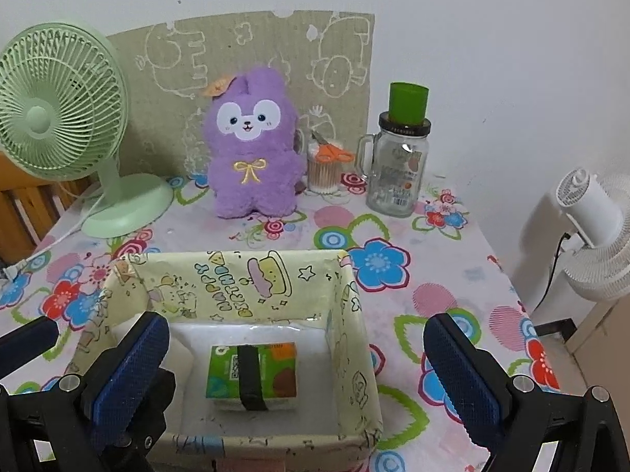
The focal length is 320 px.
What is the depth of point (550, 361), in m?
0.893
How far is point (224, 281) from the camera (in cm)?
25.9
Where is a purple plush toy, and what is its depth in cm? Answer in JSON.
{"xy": [256, 169], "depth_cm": 41.9}
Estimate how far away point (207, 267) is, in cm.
25.0
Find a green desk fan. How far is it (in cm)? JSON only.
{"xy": [56, 95], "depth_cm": 25.4}
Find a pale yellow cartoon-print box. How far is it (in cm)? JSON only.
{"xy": [242, 288], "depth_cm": 26.2}
